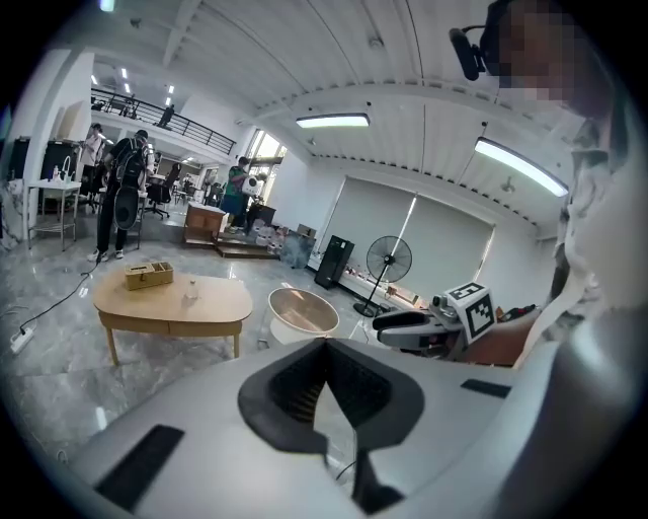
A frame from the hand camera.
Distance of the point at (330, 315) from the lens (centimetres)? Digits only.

141.1

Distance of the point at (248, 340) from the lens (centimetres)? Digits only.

121.8

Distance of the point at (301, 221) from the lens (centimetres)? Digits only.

405.8

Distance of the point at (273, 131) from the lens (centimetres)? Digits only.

262.8

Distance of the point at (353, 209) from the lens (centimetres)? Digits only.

352.7

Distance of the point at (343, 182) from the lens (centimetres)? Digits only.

358.5

